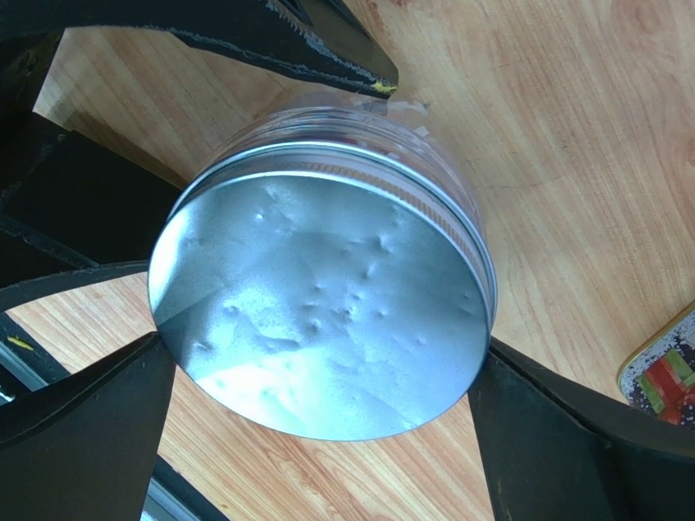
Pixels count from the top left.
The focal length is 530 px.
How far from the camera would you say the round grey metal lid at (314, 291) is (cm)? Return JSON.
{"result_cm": 11.7}

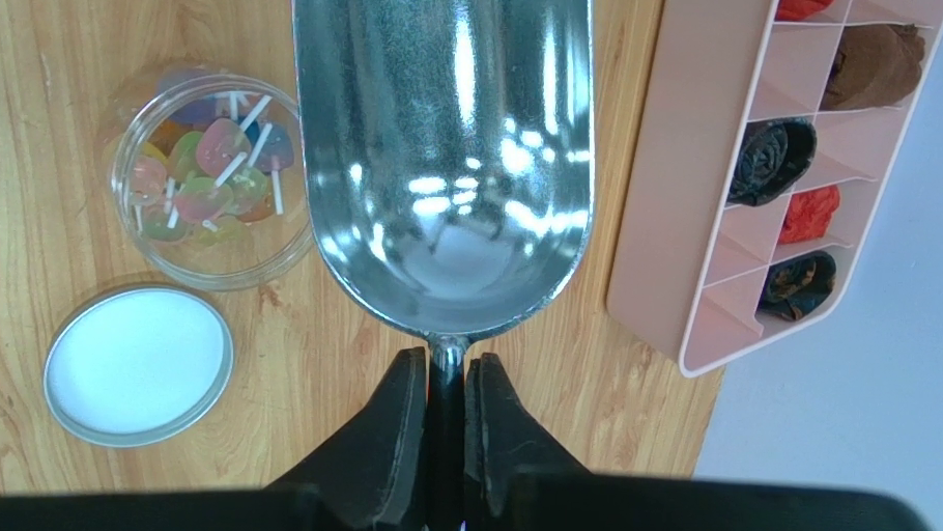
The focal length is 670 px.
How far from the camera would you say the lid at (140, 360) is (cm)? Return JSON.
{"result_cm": 32.3}

